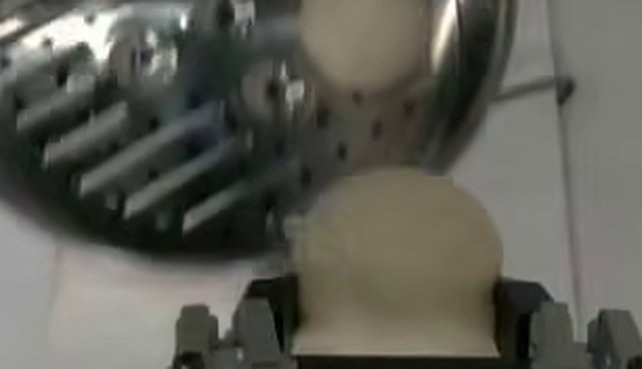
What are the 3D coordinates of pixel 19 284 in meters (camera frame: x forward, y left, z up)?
(0.493, 0.207, -0.068)

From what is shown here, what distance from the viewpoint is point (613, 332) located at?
0.171 metres

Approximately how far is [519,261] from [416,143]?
0.241 metres

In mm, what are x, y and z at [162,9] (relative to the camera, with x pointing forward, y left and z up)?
(396, 90, 101)

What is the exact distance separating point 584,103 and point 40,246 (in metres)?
0.429

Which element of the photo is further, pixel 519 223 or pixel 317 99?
pixel 519 223

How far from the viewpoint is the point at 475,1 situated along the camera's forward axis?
366 mm

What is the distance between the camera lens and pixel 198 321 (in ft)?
0.594

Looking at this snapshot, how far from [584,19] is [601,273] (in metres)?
0.204

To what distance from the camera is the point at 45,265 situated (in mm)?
498

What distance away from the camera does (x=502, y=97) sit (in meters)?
0.597

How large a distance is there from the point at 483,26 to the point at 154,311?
305mm

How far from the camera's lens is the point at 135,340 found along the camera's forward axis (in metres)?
0.499

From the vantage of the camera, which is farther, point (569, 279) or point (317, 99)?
point (569, 279)

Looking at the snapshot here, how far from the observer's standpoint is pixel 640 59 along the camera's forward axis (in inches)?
18.89

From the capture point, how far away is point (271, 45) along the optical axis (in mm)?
396
